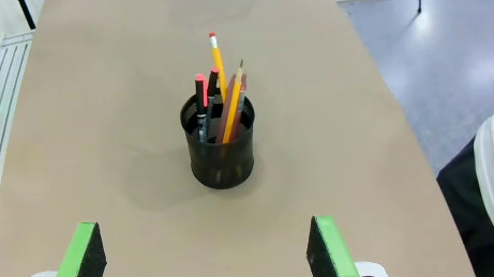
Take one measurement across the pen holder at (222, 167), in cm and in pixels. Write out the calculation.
Real size ≈ 10.5 cm
Edge pixels: (215, 188), (217, 104)
Apparent size = sqrt((217 - 215)^2 + (188 - 104)^2) = 84 px
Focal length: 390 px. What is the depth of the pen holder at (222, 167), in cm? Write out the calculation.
Depth = focal length * real size / apparent size = 390 * 10.5 / 84 = 48.8 cm
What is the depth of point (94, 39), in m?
0.700
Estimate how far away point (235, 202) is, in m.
0.467
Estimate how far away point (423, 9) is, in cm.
215.5
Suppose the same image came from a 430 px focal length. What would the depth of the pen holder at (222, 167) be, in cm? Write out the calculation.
Depth = focal length * real size / apparent size = 430 * 10.5 / 84 = 53.8 cm
